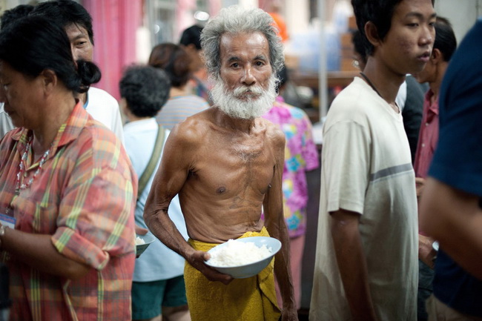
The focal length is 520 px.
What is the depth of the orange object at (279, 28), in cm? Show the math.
Edges: (274, 12), (286, 41)
True span ~ 41.7 cm
Apparent span = sqrt((286 - 274)**2 + (41 - 12)**2) = 31 px
Depth = focal length * true span / apparent span = 520 * 41.7 / 31 = 699.5 cm
